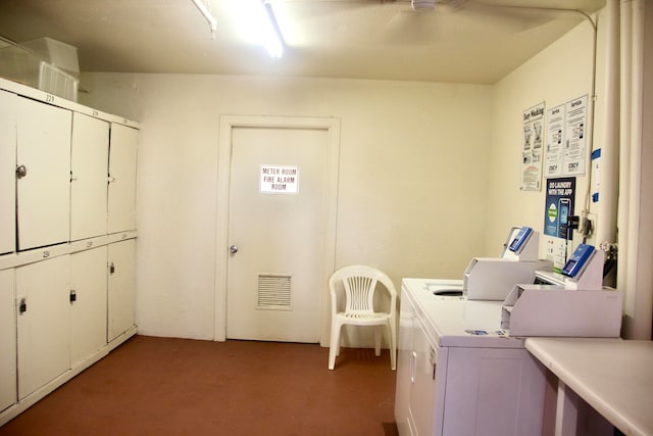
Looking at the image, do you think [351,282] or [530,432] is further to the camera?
[351,282]

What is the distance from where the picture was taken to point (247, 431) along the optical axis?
213 cm

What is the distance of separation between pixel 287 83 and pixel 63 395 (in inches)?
113

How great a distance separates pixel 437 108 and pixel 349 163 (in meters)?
0.91

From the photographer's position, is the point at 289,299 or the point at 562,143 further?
the point at 289,299

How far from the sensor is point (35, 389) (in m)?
2.27

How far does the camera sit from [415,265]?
3.28 metres

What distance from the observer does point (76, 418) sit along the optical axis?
7.17 ft

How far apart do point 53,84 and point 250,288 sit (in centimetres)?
215

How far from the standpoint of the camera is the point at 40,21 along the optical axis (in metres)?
2.30

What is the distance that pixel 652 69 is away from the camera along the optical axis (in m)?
1.51

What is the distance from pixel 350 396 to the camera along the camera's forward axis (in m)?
2.53

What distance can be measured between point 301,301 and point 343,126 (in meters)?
1.65

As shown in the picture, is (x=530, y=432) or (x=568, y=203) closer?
(x=530, y=432)

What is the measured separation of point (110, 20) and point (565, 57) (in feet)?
9.14

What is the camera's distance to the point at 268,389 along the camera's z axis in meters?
2.58

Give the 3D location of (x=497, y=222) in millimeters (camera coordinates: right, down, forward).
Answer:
(1427, 34, 3021)

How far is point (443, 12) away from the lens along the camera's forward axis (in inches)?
77.5

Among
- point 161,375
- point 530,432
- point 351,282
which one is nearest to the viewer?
point 530,432

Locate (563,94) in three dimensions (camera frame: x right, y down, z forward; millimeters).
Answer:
(1419, -738, 2164)

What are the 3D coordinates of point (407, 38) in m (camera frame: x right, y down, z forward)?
(0.52, -1.15, 2.31)

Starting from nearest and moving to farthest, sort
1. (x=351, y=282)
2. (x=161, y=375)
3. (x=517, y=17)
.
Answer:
1. (x=517, y=17)
2. (x=161, y=375)
3. (x=351, y=282)

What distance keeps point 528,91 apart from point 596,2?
779 mm
